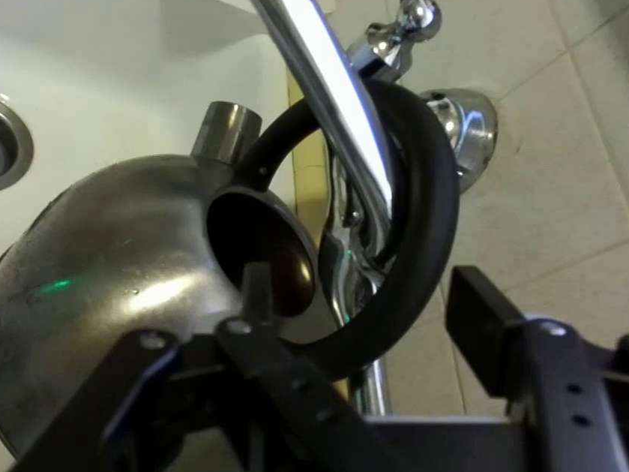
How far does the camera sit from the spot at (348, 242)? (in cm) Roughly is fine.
24 centimetres

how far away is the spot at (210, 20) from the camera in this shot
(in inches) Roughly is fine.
21 inches

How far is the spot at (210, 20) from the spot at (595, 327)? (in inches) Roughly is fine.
17 inches

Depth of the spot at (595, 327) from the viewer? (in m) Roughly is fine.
0.26 metres

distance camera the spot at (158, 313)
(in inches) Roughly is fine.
9 inches

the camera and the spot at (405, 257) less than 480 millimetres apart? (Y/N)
Y

